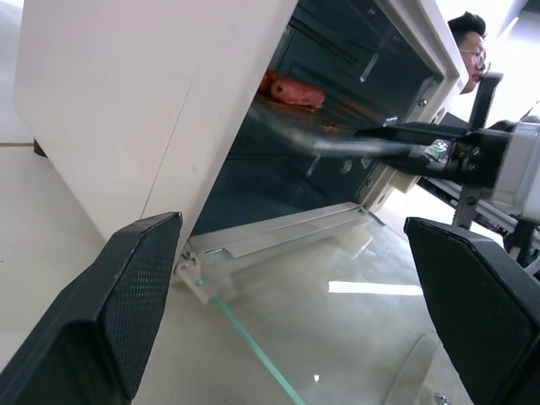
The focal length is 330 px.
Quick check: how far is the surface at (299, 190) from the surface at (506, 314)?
roughly 316 mm

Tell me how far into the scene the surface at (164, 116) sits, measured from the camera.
roughly 135 mm

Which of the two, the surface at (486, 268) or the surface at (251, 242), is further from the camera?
the surface at (251, 242)

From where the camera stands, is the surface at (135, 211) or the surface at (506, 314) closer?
the surface at (506, 314)

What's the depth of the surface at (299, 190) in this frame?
roughly 375 mm

